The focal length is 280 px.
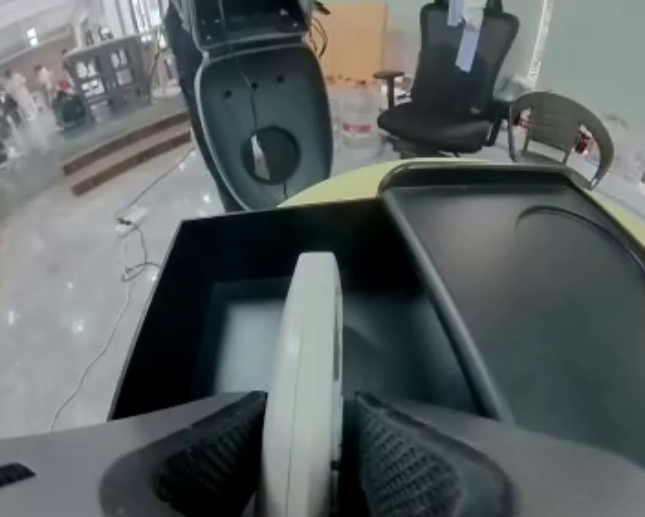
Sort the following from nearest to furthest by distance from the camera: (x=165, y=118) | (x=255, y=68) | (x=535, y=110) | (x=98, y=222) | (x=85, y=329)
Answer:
(x=255, y=68) < (x=85, y=329) < (x=535, y=110) < (x=98, y=222) < (x=165, y=118)

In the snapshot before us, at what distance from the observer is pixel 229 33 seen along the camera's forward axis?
50.0 cm

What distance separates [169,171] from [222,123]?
5.486 feet

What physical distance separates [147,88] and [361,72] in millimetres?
2974

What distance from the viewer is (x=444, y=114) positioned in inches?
60.10

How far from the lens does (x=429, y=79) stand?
1561 mm

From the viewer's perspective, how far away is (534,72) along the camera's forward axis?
142.3 centimetres

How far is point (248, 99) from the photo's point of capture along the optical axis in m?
0.651

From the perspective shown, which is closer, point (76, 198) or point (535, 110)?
point (535, 110)

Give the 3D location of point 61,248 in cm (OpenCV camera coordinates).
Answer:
(-164.4, -6.5, 134.9)

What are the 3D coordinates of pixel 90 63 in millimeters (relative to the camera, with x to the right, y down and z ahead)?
(-2709, -2335, 2269)

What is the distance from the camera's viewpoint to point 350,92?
6.165 feet

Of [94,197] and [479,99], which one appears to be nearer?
[479,99]

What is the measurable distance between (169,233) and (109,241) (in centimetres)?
40.3

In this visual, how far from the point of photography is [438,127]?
137.5cm

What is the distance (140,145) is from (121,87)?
1.472 m

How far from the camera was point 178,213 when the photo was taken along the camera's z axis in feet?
5.231

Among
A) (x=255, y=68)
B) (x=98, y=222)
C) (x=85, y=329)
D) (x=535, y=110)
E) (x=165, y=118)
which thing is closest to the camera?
(x=255, y=68)

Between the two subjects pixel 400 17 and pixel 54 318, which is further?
pixel 400 17

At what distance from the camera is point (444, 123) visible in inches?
55.54

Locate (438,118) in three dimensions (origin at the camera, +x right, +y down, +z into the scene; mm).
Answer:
(685, -814, 1471)

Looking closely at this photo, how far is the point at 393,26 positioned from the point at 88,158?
2788mm

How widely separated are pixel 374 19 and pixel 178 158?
1.885m
